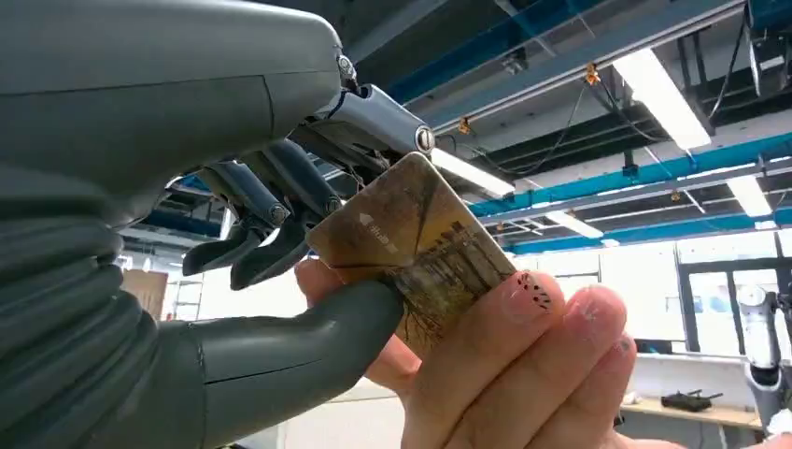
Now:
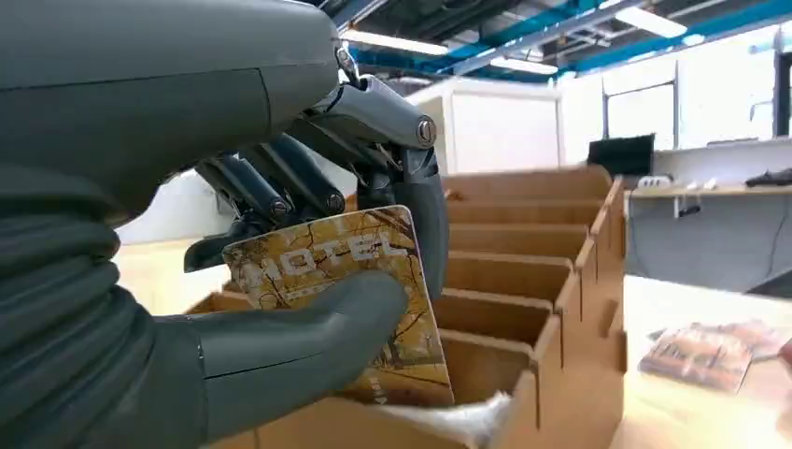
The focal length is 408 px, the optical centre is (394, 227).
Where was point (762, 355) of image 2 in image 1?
out of view
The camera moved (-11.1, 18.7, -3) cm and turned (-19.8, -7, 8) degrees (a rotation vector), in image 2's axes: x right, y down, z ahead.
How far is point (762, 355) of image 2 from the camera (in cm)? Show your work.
Same point in image 1: out of view, so can't triangulate
Estimated depth ~ 32.4 cm
